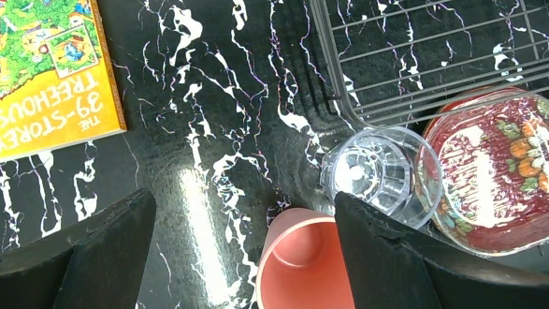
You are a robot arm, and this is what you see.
Input: In this picture, the book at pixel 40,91 is left of the gripper or right?
Output: left
Input: Estimate how much forward motion is left before the fingertips come level with the book.
Output: 17.1 cm
Input: Determine whether the cup at pixel 307,306 is within 6.6 cm of the end-effector fingertips. True or false?
Output: false
